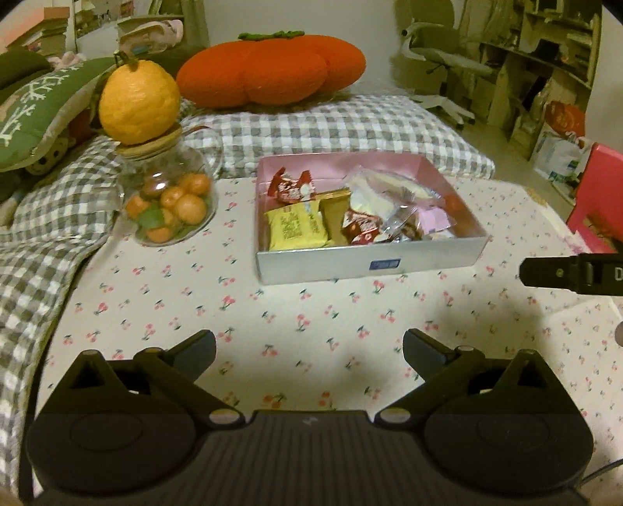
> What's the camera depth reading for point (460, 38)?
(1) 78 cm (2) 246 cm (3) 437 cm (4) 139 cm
4
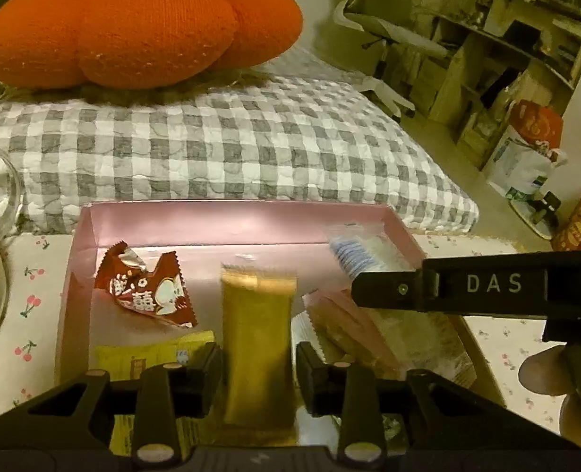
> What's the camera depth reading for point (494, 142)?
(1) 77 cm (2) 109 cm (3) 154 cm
3
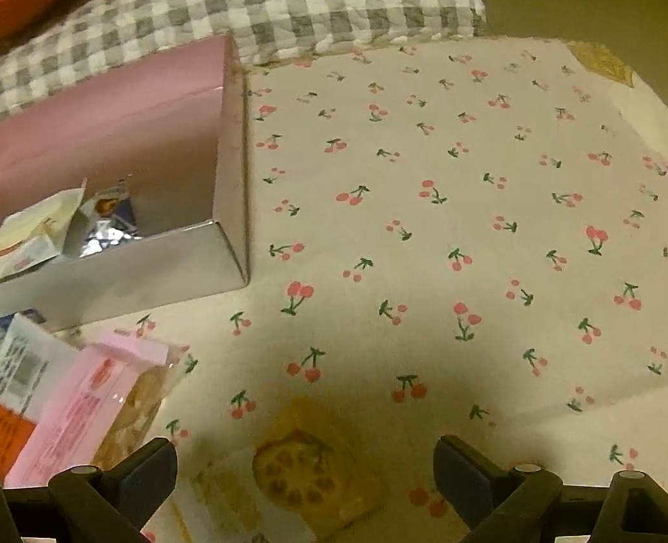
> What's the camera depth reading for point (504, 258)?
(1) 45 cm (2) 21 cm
2
